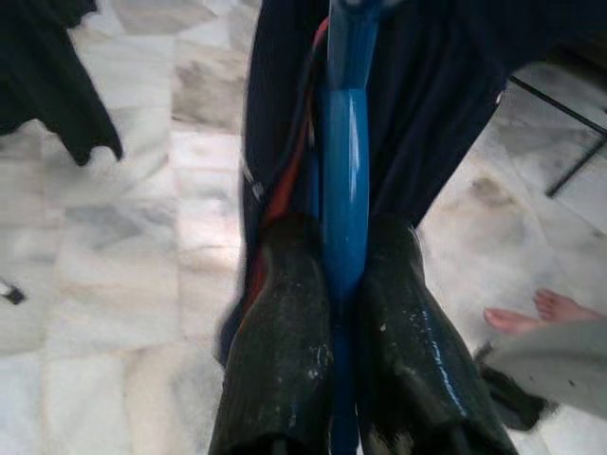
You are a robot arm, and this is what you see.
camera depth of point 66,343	78 cm
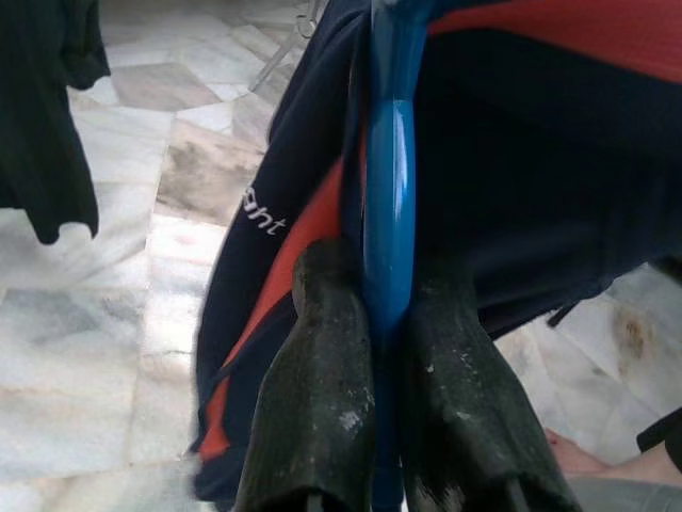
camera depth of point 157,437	76 cm
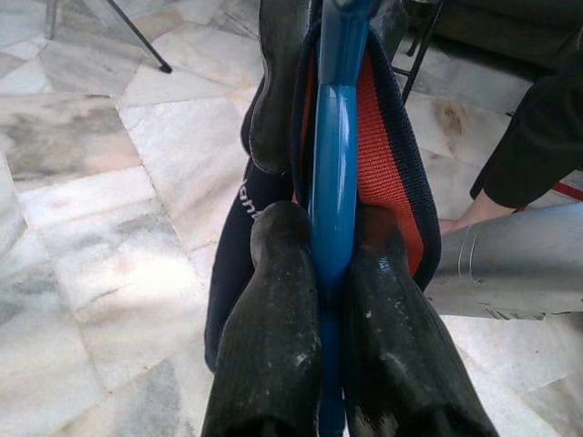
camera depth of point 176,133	106 cm
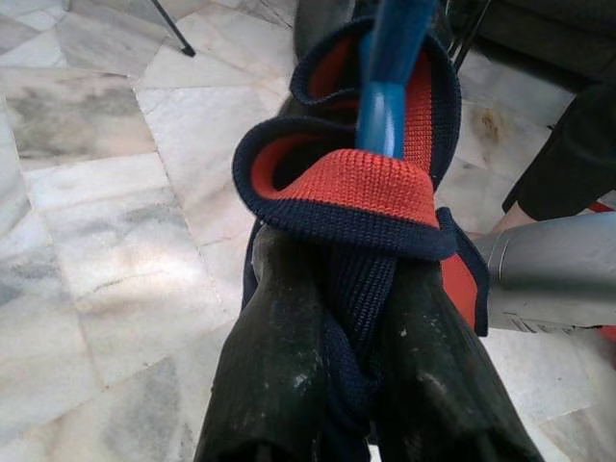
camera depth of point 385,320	6 cm
